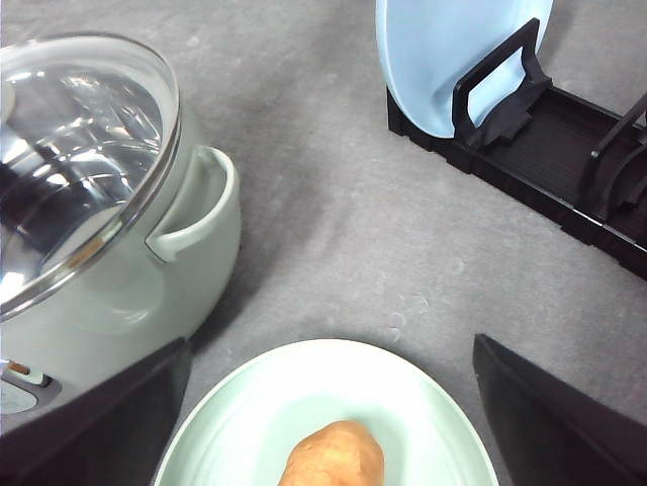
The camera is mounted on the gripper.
Q1. How long would a straight line from the spot at pixel [475, 77] to the spot at pixel [559, 327] be, in metres? A rough figure will do.
A1. roughly 0.19 m

Q2. How long would a straight line from the spot at pixel [542, 352] to the spot at pixel [439, 244] be, in metres? A rough figure will do.
A2. roughly 0.11 m

Q3. How long would a straight line from the spot at pixel [518, 112] to the spot at pixel [49, 291] be, in metres? A rough figure will do.
A3. roughly 0.37 m

Q4. If I'm looking through this camera, how far away is the spot at pixel [542, 352], in metres? A rough figure will do.
A4. roughly 0.31 m

Q5. How far is the spot at pixel [232, 108] from where the picture was taken, in metres? A rough figure will do.
A5. roughly 0.48 m

Q6. Seen from the camera, which is farther off, the spot at pixel [49, 291] or the spot at pixel [518, 112]?
A6. the spot at pixel [518, 112]

Q7. How much distance separates the camera from the spot at pixel [559, 327], in metres? A rough figure will do.
A7. roughly 0.31 m

Q8. i need the depth for the spot at pixel [439, 244]
Measure in metres. A rough figure will do.
A8. roughly 0.36 m

